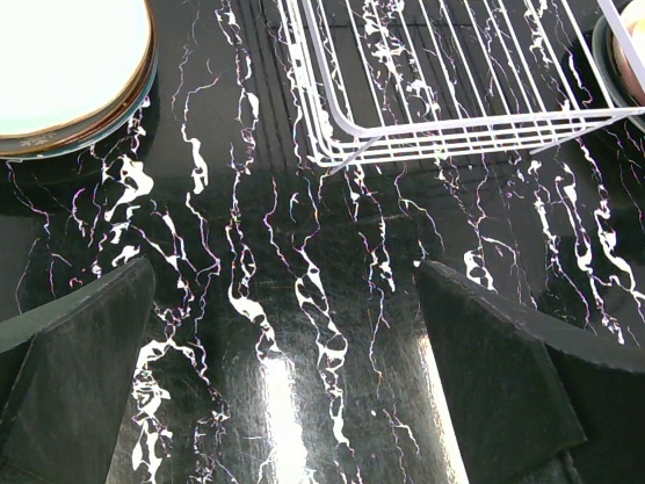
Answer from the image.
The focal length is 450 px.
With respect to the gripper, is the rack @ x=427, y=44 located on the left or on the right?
right
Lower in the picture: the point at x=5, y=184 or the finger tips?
the finger tips
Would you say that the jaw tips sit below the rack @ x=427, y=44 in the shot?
yes
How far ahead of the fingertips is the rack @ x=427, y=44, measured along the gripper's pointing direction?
15.3 inches
